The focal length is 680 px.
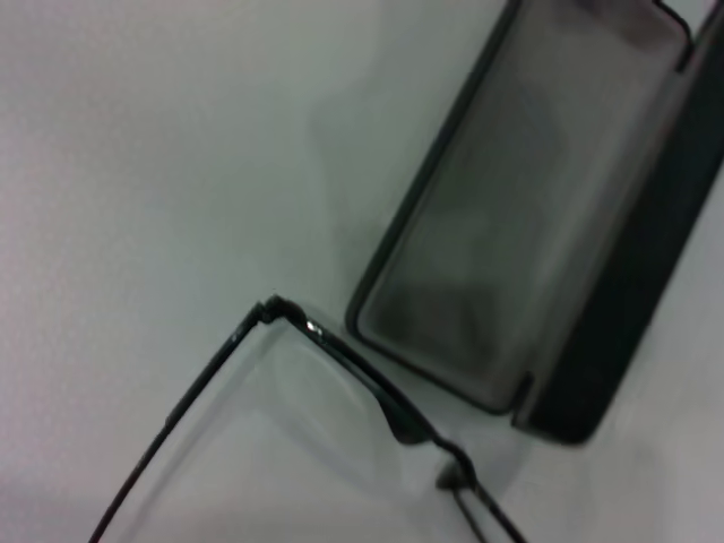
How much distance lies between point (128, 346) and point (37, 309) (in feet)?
0.10

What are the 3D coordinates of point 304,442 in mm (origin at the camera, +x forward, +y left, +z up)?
(239, 23, -59)

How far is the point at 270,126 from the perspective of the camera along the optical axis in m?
0.23

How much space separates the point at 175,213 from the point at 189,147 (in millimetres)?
22

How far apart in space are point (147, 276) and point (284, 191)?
5.3 cm

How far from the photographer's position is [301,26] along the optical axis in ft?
0.77

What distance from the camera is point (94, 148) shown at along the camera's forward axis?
8.55 inches

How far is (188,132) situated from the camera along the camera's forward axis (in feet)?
0.74

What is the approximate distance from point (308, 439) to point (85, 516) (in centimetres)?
7.4

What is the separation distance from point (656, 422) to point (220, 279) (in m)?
0.19

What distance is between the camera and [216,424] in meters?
0.23

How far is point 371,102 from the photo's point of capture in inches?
9.56

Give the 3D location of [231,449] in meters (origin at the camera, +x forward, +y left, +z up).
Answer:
(0.232, 0.047, -0.060)

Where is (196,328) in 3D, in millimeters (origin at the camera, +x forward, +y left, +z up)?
(228, 58, -18)

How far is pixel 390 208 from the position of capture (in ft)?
0.81

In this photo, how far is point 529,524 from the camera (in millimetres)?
268

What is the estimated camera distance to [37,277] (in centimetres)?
21.4

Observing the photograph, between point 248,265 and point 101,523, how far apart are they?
0.09m
